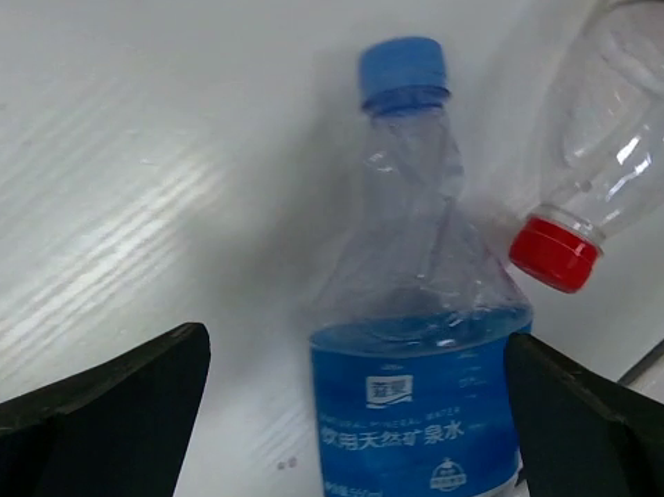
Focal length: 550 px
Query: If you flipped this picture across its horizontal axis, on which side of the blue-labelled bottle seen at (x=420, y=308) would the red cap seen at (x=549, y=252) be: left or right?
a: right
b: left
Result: a
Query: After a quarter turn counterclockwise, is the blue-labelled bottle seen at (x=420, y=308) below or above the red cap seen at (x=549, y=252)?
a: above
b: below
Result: b
